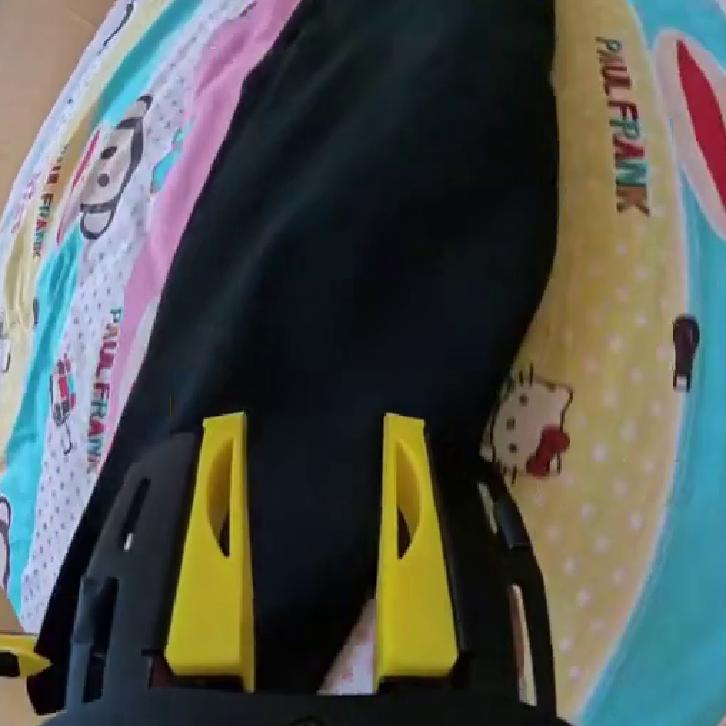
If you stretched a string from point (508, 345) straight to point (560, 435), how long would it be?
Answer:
50 millimeters.
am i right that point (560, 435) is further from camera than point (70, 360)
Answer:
No.
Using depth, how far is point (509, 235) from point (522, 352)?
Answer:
58 millimeters.
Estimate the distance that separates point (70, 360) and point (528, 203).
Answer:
447 millimeters.
